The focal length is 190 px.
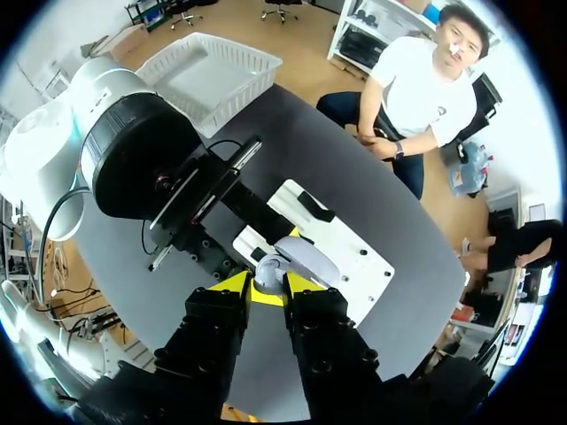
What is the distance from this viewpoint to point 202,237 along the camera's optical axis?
12.8cm

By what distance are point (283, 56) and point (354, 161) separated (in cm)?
172.2

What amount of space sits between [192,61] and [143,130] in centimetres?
57.3

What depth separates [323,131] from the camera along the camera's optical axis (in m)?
0.38

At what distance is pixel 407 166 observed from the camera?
0.69 metres

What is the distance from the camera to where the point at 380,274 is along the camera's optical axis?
0.32 meters

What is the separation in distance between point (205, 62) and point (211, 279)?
0.57m

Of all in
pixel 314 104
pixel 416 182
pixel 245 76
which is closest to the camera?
pixel 245 76

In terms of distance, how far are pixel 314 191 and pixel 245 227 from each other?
0.465 feet

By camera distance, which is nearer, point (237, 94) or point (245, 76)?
point (237, 94)

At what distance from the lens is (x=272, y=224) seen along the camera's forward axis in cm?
13.1

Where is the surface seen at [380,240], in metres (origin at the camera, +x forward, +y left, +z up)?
(0.336, -0.220, -0.070)

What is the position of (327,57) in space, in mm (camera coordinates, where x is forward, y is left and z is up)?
(1443, -570, 1571)

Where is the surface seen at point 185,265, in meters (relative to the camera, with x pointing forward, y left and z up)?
(0.307, 0.160, -0.108)

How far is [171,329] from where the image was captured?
277 millimetres

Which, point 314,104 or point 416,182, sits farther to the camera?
point 314,104

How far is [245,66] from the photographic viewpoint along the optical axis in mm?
393

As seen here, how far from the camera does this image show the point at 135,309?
27.7 cm

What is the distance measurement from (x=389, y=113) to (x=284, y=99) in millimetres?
619

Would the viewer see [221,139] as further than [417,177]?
No

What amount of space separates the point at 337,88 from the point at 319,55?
55.5 cm

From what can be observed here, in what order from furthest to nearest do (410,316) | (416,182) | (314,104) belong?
(314,104) > (416,182) > (410,316)

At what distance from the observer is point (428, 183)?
1.24 metres
